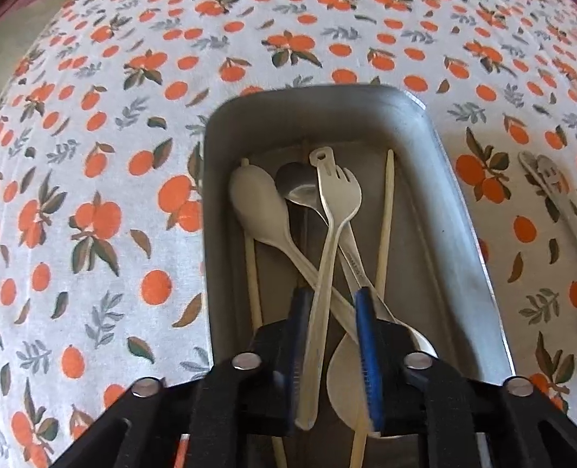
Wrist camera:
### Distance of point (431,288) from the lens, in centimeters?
18.0

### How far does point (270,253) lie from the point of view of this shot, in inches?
7.5

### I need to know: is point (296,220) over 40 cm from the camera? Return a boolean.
false

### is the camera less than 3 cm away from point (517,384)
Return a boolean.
false

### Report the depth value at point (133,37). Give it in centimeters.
29.1

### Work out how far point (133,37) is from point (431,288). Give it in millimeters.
372

